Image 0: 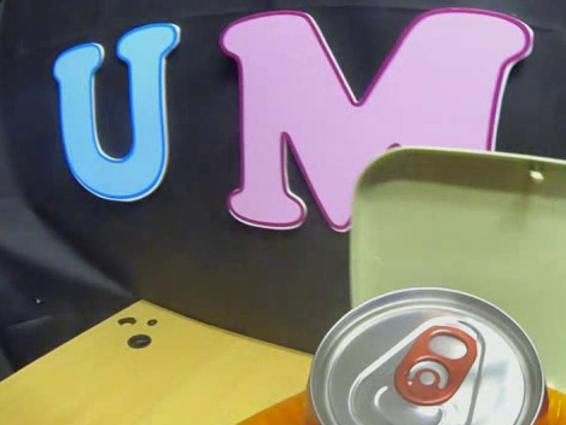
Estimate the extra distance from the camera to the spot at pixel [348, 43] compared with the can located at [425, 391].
The depth of the spot at pixel [348, 43] exceeds that of the can located at [425, 391] by 11.6 inches.
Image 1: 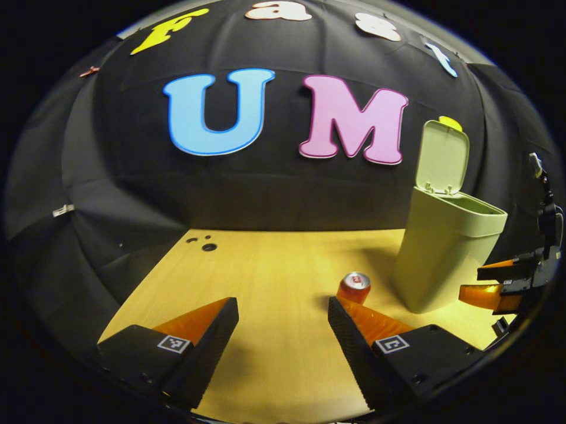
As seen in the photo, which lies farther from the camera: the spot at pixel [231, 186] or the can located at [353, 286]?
Comparing how far the spot at pixel [231, 186] and the can located at [353, 286] are from the camera, the farther is the spot at pixel [231, 186].
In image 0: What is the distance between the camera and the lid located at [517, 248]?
In camera coordinates, the lid located at [517, 248] has a depth of 6.5 inches.
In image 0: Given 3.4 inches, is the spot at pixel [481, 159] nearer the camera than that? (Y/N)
N
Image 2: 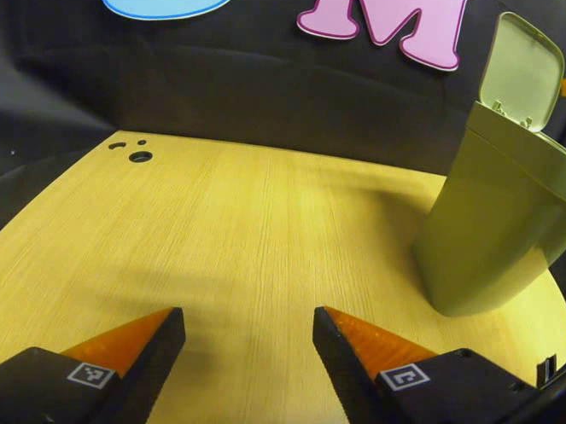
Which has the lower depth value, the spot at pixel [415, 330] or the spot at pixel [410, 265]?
The spot at pixel [415, 330] and the spot at pixel [410, 265] differ in depth, and the closer of them is the spot at pixel [415, 330].
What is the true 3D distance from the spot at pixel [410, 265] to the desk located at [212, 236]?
The straight-line distance between the spot at pixel [410, 265] and the desk located at [212, 236] is 12.7 inches.
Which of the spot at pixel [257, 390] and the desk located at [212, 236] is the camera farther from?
Depth comparison of the spot at pixel [257, 390] and the desk located at [212, 236]: the farther is the desk located at [212, 236].
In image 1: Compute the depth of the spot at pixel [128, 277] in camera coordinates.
The camera's distance to the spot at pixel [128, 277] comes out to 19.9 inches.
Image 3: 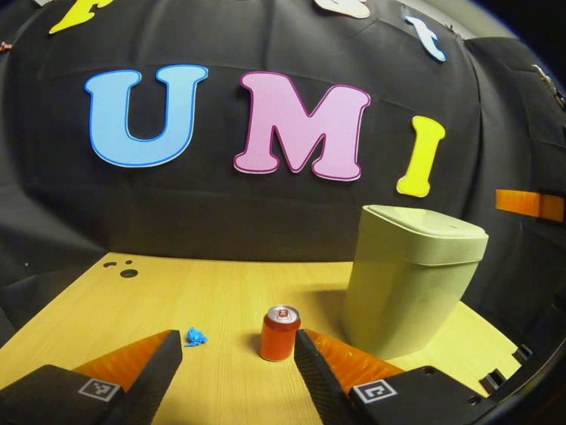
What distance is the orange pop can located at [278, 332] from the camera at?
Along the camera's viewing axis, the orange pop can located at [278, 332] is 13.4 inches out.
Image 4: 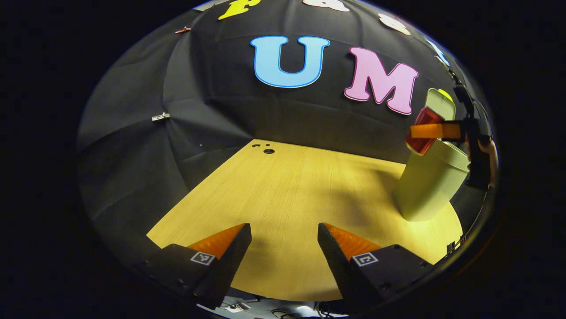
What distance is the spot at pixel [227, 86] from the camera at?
The depth of the spot at pixel [227, 86] is 21.5 inches.
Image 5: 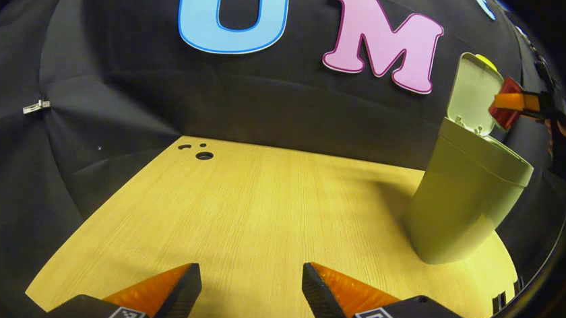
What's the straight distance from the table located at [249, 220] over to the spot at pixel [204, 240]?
Going straight from the table located at [249, 220] to the spot at pixel [204, 240] covers 4.1 inches.
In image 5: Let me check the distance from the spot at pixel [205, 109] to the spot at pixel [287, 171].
The spot at pixel [287, 171] lies at a distance from the spot at pixel [205, 109] of about 12.8 inches.
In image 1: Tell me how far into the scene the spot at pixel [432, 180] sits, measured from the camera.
The depth of the spot at pixel [432, 180] is 13.6 inches.
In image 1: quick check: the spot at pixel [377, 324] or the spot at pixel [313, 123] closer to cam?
Between the spot at pixel [377, 324] and the spot at pixel [313, 123], the lens is nearest to the spot at pixel [377, 324].
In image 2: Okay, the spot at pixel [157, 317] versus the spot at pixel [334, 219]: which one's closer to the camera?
Between the spot at pixel [157, 317] and the spot at pixel [334, 219], the lens is nearest to the spot at pixel [157, 317].
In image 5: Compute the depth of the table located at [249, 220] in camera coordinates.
Seen from the camera, the table located at [249, 220] lies at a depth of 15.6 inches.
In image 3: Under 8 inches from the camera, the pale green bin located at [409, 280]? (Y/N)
N
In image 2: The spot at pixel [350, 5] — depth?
The depth of the spot at pixel [350, 5] is 13.9 inches.
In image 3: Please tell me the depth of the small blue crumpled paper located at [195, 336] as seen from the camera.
The small blue crumpled paper located at [195, 336] sits 14.3 inches from the camera.
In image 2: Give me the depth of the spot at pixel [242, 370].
The picture puts the spot at pixel [242, 370] at a depth of 9.4 inches.
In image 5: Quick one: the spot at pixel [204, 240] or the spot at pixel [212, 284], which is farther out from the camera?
Between the spot at pixel [212, 284] and the spot at pixel [204, 240], the greater distance from the camera belongs to the spot at pixel [204, 240].
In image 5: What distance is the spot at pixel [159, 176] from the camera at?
The range from the camera to the spot at pixel [159, 176] is 18.4 inches.
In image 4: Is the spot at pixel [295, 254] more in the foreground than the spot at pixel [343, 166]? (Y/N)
Y
